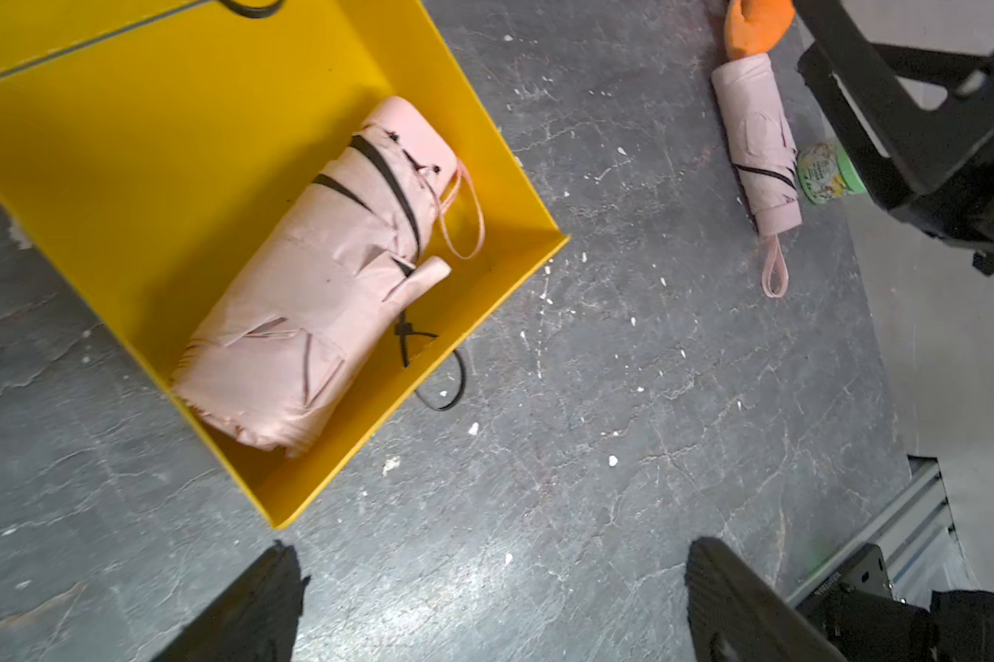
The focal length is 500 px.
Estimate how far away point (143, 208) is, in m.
0.217
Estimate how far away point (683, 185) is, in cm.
43.9
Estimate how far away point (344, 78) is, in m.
0.277
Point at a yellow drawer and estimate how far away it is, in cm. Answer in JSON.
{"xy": [149, 147], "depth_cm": 22.2}
